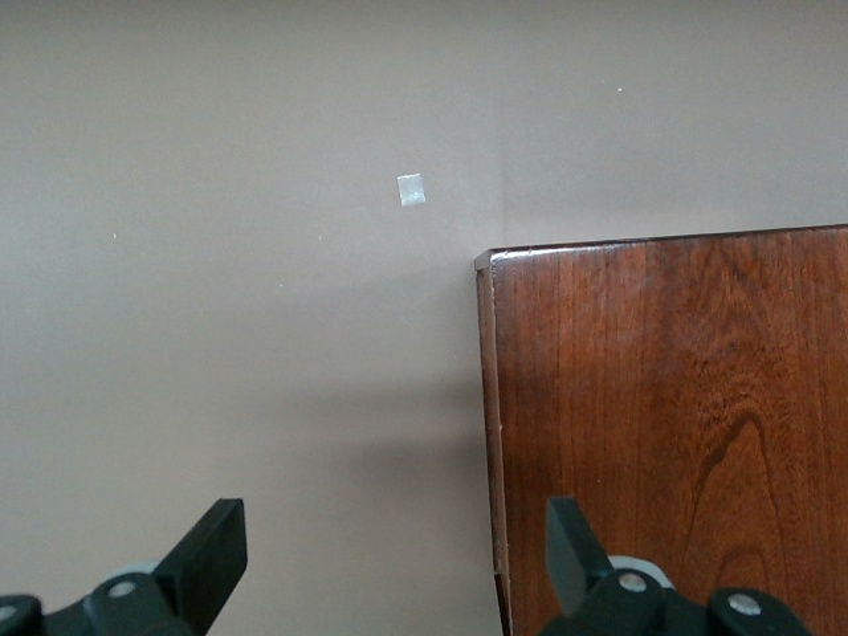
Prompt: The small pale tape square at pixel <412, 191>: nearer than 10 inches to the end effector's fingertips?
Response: No.

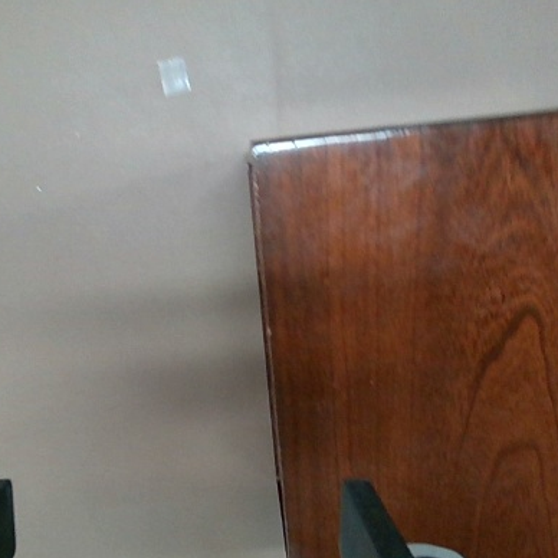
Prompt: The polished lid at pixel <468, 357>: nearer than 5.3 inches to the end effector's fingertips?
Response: No.

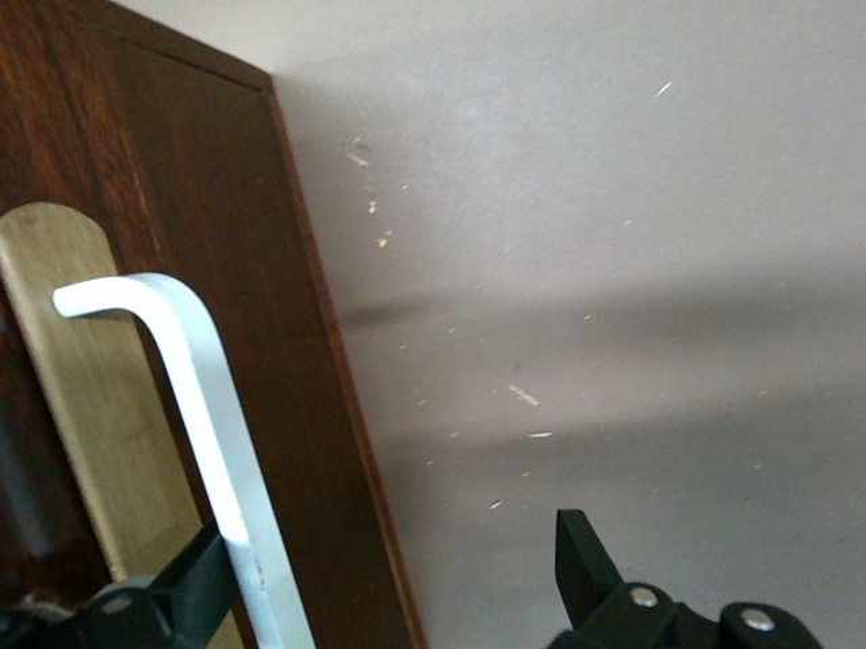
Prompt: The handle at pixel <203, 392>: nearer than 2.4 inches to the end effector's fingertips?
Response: No.

